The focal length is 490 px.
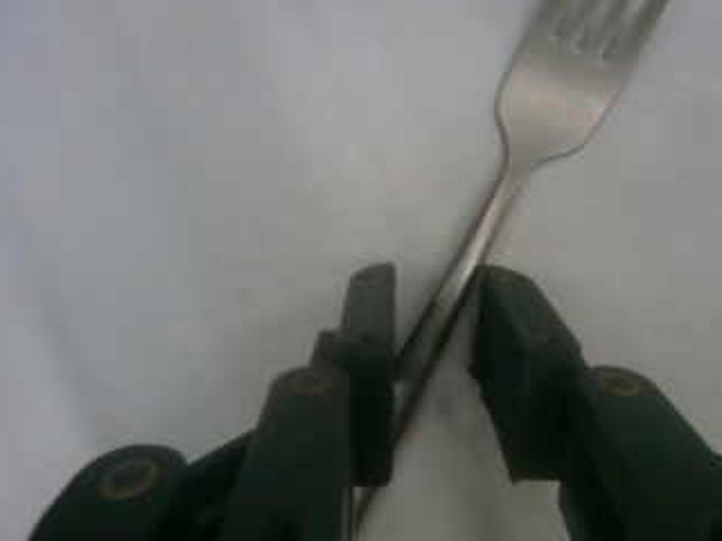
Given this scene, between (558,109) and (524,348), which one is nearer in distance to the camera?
(524,348)

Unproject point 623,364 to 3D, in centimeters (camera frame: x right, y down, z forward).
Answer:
(5.8, 2.1, 10.4)

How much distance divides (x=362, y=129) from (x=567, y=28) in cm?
5.1

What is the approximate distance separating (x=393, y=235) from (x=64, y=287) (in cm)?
7.9

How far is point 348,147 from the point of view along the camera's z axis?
0.369 ft

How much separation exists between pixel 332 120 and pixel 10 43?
0.265 feet

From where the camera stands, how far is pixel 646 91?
105 mm

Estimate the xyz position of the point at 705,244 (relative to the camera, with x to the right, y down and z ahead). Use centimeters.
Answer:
(7.6, -0.6, 10.2)

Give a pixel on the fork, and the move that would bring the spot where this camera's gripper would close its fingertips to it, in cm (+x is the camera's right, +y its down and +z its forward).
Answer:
(549,102), offset (2.5, -4.4, -0.5)

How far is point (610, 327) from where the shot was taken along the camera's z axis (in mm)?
104

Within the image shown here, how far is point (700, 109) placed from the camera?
0.103 m

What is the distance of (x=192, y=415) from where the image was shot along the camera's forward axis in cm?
11.5

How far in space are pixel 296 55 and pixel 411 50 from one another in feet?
0.087

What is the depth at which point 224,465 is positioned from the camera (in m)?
0.060

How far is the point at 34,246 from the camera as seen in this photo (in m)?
0.121

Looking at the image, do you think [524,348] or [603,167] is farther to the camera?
[603,167]

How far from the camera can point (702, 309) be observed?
10.2cm
